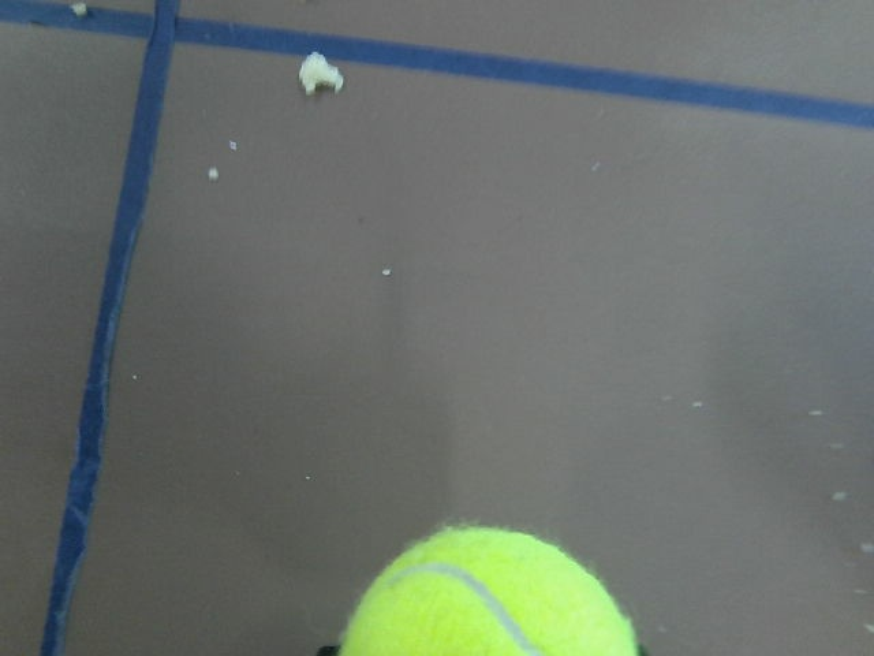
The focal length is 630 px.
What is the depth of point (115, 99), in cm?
24.3
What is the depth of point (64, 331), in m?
0.233
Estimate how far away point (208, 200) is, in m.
0.240
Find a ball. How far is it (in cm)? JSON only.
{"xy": [474, 591], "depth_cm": 13.6}
